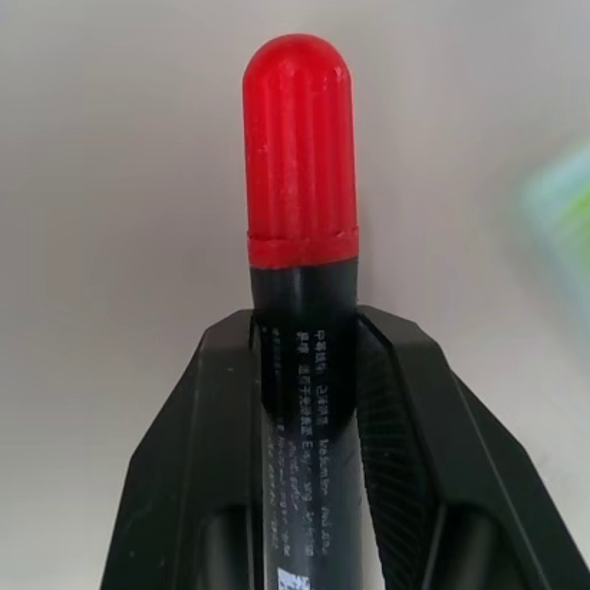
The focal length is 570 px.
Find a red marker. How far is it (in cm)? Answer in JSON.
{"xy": [303, 233], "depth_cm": 8.3}
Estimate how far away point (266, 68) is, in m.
0.08
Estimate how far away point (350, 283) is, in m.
0.09
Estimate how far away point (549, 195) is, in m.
0.11
